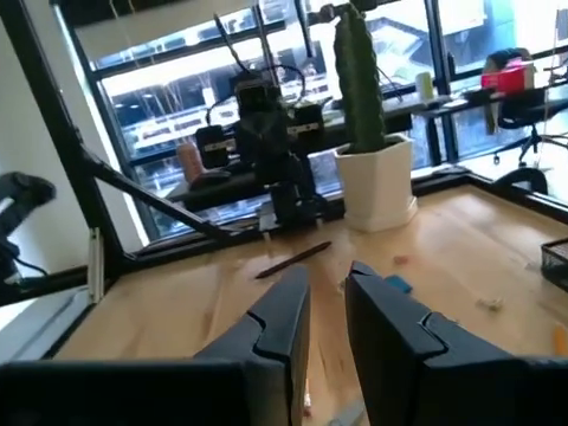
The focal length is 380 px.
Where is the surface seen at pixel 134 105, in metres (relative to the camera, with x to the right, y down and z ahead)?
(-1.363, -0.977, 3.555)

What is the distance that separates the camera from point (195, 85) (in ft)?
11.548

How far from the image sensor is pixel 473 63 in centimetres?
357.7

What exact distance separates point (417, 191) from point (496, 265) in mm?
321

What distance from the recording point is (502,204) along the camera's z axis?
0.629 m

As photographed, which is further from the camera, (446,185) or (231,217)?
(231,217)

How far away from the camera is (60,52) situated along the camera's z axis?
3080mm

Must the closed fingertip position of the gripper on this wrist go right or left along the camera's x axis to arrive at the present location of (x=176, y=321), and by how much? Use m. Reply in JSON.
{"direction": "left", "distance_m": 0.161}

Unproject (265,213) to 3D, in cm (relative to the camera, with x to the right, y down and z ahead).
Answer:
(-3.9, 0.1, 83.7)

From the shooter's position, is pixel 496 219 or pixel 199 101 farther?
pixel 199 101

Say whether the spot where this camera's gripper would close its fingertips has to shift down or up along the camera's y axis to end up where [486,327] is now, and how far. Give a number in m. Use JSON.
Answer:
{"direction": "down", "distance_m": 0.092}

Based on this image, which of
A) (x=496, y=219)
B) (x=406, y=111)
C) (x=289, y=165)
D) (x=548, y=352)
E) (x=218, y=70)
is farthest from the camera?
(x=218, y=70)

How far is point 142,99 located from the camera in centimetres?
354.6

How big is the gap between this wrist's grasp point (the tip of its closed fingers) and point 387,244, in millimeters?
509

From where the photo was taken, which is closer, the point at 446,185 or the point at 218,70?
the point at 446,185

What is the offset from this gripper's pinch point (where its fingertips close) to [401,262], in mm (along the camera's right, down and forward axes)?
(151, 50, 425)

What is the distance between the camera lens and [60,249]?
9.999ft

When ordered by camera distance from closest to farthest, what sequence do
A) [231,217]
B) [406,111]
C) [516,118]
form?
[231,217] < [406,111] < [516,118]

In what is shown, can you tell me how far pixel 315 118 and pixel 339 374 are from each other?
376 millimetres

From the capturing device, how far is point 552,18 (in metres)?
3.460

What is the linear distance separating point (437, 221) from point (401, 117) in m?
0.503

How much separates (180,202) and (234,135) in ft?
1.802

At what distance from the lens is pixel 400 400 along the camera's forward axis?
0.067 metres

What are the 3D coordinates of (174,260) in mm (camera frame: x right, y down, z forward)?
(-216, 95, 772)

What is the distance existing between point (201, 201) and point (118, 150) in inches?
114.15

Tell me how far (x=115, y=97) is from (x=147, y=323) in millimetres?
3480

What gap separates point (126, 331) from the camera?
0.543 meters
